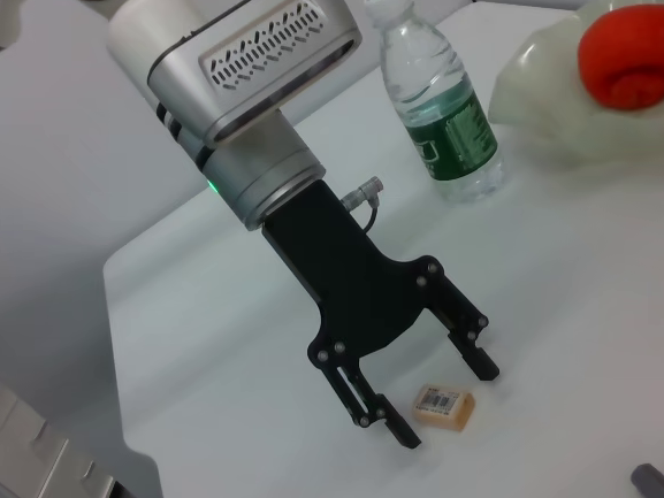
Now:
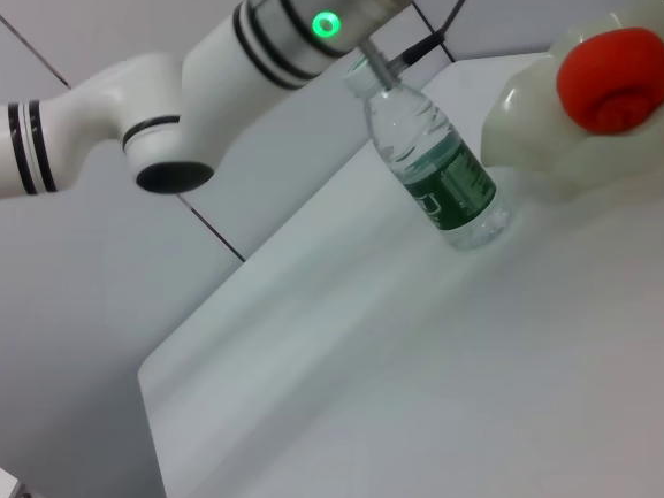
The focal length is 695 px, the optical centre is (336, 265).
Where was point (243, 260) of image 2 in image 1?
hidden
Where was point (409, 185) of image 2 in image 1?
[411, 129]
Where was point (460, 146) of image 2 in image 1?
[471, 97]
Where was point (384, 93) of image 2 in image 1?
[404, 28]
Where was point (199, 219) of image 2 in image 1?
hidden
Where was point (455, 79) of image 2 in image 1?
[475, 21]
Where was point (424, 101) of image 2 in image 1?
[443, 43]
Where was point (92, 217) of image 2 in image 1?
[77, 100]
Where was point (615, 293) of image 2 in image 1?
[596, 274]
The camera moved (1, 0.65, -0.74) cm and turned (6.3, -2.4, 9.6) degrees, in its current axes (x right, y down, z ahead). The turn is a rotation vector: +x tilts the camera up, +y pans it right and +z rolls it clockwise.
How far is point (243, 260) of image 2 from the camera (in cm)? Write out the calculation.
In image 1: hidden, so can't triangulate
Depth ≈ 96.6 cm
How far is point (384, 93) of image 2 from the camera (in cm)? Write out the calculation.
In image 1: (404, 28)
Lens distortion: small
With the camera's turn undone = (404, 28) rotated by (-6.3, 2.4, -9.6) degrees = (398, 99)
Shift in x = 398 − 384 = 14 px
Pixels from centre = 398 − 336 = 62 px
Depth = (focal length × move right − pixels from centre × move ahead) / shift = (695 × 1 − 62 × (-0.74)) / 14 = (695 − (-45.88)) / 14 = 740.88 / 14 = 52.9 cm
